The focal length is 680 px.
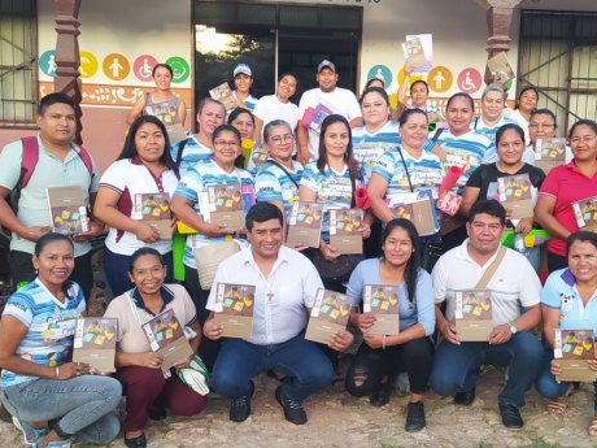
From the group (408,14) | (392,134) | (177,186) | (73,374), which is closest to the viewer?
(73,374)

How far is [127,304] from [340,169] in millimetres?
1427

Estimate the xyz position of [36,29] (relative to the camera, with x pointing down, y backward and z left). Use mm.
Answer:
(-2269, -8221, 3034)

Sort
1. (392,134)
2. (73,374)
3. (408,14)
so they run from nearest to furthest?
(73,374) → (392,134) → (408,14)

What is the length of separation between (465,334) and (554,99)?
6076 millimetres

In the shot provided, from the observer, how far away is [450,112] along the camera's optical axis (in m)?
4.30

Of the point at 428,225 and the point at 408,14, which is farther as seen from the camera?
the point at 408,14

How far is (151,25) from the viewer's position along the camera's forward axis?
820cm

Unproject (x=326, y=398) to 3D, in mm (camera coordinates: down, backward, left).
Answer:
(990, -3888, -161)

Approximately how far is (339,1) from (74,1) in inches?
127

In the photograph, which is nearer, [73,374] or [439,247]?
[73,374]

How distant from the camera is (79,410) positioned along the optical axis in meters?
3.16

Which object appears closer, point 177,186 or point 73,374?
point 73,374

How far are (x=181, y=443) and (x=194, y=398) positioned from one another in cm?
23

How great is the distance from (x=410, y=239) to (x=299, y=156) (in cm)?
219

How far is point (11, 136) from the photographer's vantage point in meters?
8.30

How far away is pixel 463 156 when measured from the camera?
4.25 metres

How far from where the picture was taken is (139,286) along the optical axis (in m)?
3.34

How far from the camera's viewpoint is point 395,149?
4112 millimetres

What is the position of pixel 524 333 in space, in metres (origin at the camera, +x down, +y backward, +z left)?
(0.57, -3.50, -1.19)

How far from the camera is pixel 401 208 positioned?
12.8ft

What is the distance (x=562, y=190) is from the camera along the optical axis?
3.74 m

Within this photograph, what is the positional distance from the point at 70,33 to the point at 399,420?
460cm
